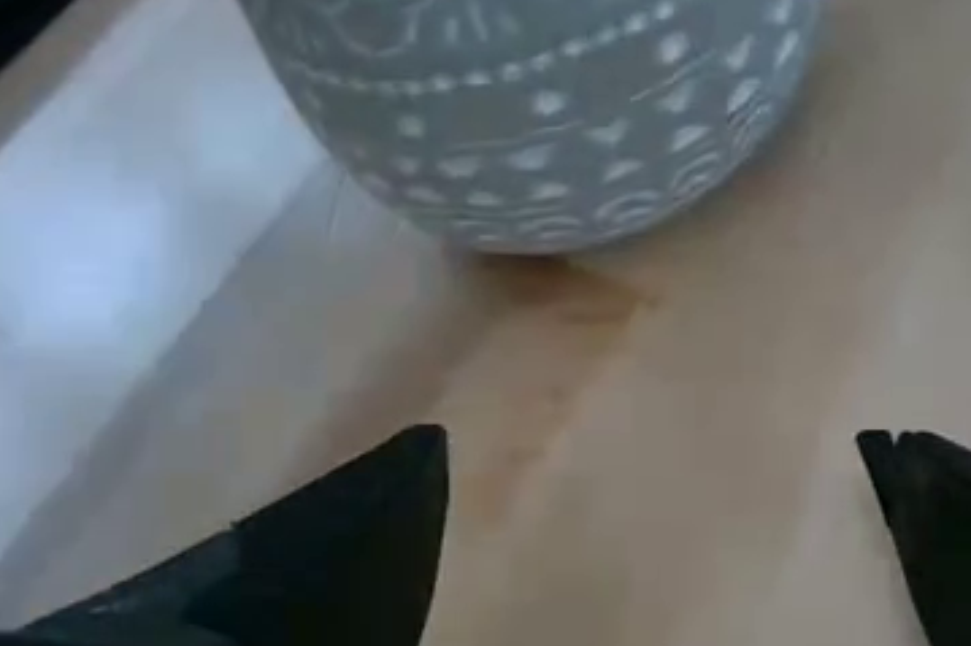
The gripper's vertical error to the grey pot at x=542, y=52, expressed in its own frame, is 49 millimetres up.
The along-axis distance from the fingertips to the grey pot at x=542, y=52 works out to 32 millimetres.
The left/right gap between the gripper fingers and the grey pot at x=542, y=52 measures 18 millimetres to the left.
